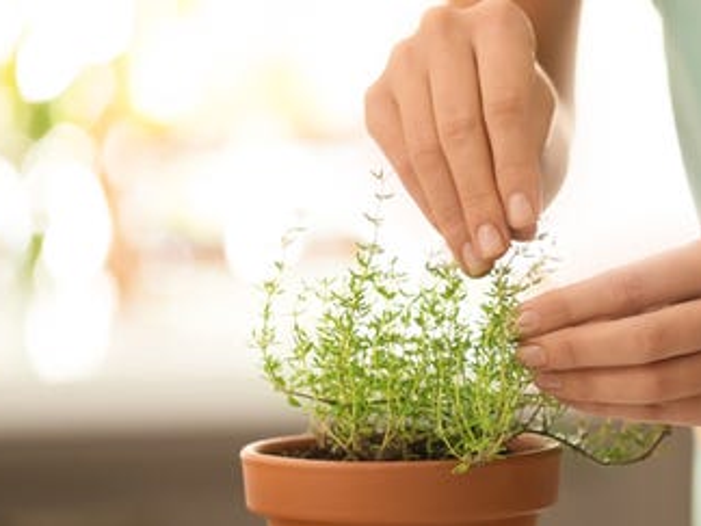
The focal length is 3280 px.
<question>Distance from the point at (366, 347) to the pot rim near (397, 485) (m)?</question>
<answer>~0.096 meters</answer>
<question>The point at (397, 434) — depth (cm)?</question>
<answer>~163.1 centimeters</answer>
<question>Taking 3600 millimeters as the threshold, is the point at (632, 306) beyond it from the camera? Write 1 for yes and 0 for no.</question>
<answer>0</answer>
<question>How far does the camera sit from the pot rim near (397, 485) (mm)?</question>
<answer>~1560 millimeters</answer>
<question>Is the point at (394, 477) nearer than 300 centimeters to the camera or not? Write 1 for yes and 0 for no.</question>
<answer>1</answer>
